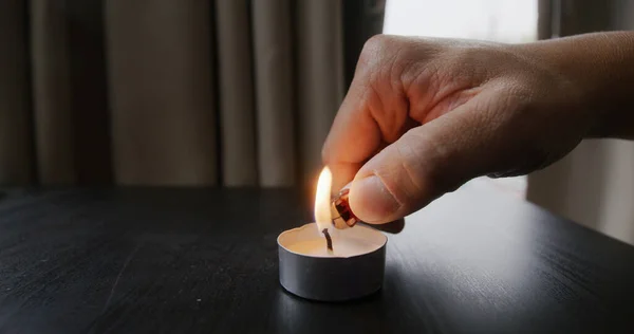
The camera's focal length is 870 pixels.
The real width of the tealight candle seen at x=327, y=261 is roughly 3.8 centimeters.
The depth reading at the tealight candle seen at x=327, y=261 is 29.4 centimeters.
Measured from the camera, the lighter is 32.1 centimeters away.
